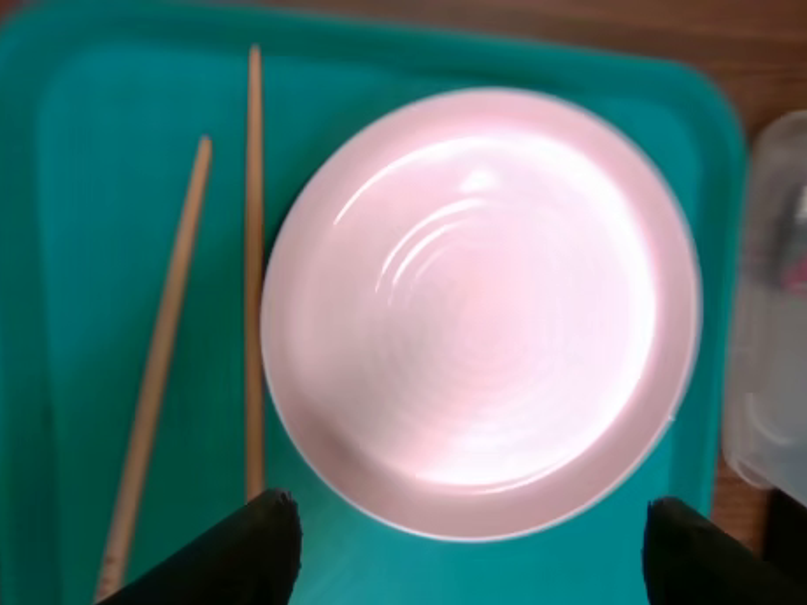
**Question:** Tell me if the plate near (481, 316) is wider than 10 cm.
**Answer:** yes

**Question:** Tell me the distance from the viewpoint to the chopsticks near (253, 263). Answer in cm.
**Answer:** The chopsticks near (253, 263) appears at a camera distance of 22.7 cm.

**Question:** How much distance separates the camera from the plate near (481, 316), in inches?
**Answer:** Relative to the camera, the plate near (481, 316) sits at a depth of 9.9 in.

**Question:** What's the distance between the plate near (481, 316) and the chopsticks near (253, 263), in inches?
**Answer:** Straight-line distance, the plate near (481, 316) to the chopsticks near (253, 263): 3.8 in.

